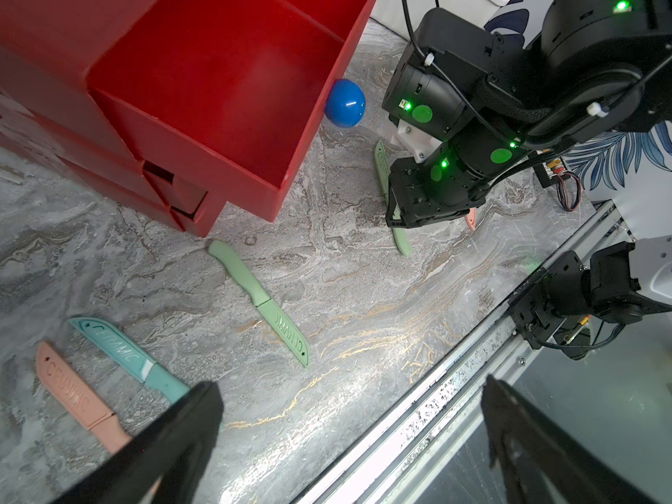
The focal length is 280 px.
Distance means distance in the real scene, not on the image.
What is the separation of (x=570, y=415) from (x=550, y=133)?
0.447 metres

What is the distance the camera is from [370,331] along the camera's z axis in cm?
36.3

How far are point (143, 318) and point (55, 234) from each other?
0.371 feet

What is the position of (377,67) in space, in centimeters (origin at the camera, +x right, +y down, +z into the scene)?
(7.2, -29.4, 46.2)

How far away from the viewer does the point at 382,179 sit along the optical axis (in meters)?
0.413

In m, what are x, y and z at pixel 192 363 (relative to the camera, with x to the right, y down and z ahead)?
(-0.145, 0.106, 0.305)

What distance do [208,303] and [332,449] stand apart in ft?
0.670

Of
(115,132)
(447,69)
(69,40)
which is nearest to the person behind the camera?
(69,40)

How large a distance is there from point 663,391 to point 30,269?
933mm

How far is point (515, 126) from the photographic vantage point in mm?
189

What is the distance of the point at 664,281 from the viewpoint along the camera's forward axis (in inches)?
11.67

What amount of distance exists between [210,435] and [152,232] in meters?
0.283

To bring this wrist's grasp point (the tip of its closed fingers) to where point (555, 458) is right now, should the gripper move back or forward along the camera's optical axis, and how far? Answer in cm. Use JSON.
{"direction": "back", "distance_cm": 3.1}

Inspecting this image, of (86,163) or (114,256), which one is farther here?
(114,256)

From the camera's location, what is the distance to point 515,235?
18.48 inches

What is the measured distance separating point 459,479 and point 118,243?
469 millimetres

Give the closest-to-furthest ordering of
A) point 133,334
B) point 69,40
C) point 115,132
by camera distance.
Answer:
point 69,40, point 115,132, point 133,334

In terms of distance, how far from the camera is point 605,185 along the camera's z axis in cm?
57.4

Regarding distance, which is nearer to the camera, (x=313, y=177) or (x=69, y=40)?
(x=69, y=40)

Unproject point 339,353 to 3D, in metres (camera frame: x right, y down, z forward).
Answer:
(0.006, 0.113, 0.347)

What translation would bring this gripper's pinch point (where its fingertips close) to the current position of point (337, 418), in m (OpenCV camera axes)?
(-0.004, 0.131, 0.234)

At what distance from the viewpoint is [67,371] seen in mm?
272

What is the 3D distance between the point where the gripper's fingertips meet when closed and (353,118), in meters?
0.170

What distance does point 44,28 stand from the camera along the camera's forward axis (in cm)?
12.0

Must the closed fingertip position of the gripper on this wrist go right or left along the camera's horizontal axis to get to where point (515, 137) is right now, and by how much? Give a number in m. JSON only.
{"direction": "right", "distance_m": 0.123}

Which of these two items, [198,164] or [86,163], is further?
[86,163]

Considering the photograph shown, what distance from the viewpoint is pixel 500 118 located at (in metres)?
0.191
